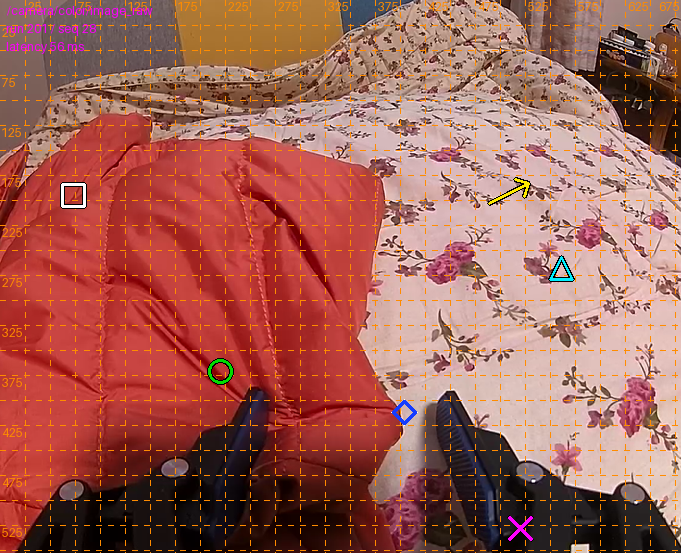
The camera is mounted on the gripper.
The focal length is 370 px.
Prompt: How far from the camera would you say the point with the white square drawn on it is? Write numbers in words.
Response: Twenty centimetres.

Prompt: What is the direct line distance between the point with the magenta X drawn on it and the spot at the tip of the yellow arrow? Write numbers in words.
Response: Twenty-three centimetres.

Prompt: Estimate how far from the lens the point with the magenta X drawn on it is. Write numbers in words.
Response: Six centimetres.

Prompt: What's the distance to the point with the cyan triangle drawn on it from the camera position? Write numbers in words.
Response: Seventeen centimetres.

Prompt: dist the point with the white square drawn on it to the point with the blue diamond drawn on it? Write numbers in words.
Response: Twenty-four centimetres.

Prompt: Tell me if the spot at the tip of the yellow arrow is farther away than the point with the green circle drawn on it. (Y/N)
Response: Y.

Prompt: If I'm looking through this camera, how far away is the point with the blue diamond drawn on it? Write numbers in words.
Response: Twelve centimetres.

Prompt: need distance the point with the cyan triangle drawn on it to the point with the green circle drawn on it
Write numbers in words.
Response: Seventeen centimetres.

